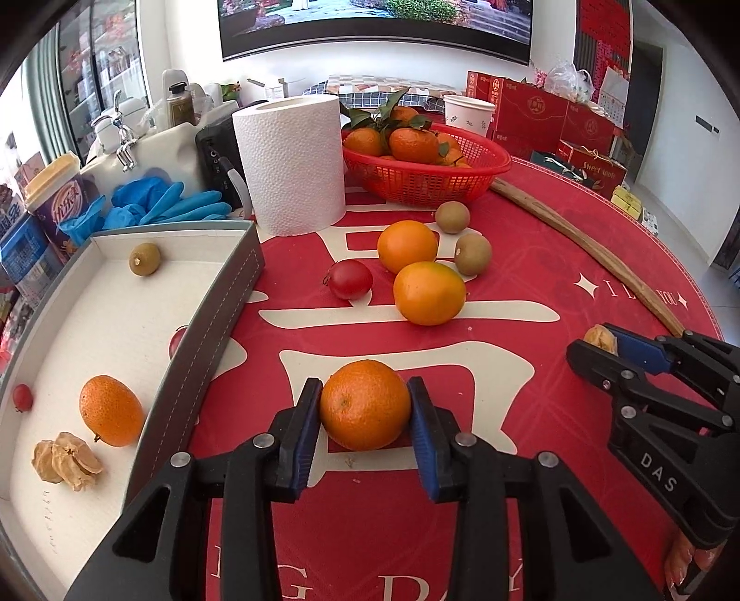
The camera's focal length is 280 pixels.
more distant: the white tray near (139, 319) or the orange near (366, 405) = white tray
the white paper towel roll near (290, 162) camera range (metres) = 0.163
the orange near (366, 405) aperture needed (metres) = 0.034
